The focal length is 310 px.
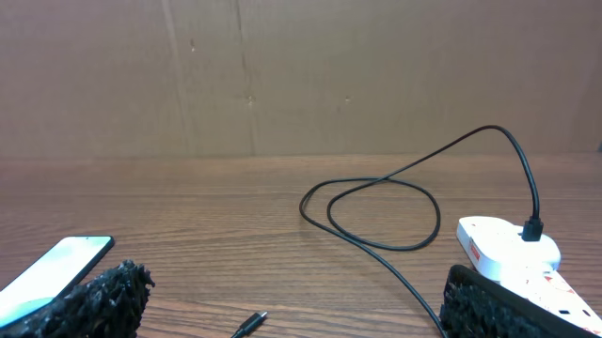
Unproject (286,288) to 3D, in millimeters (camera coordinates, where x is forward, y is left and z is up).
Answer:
(321, 13, -128)

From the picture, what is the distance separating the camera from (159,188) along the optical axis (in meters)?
0.55

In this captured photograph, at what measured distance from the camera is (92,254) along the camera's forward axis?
1.240 ft

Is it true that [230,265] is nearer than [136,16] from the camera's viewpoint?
Yes

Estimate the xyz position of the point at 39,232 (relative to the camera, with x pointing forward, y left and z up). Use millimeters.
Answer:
(444, 379, -95)

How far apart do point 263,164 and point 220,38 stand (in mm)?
248

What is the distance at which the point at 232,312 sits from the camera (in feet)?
0.98

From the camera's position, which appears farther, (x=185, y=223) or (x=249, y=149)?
(x=249, y=149)

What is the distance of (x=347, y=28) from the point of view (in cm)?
53.2

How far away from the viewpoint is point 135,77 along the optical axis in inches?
24.15

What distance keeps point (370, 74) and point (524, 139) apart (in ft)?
1.05

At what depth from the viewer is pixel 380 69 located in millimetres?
554

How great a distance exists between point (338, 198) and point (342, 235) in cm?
10.5

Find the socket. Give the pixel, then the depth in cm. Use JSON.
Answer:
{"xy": [494, 245], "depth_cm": 28.5}

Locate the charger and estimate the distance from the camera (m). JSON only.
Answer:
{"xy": [435, 216], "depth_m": 0.417}

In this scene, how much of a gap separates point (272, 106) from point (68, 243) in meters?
0.40

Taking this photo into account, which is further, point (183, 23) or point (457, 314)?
point (183, 23)

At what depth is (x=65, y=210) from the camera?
0.50 m

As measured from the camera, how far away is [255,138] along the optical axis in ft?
2.10
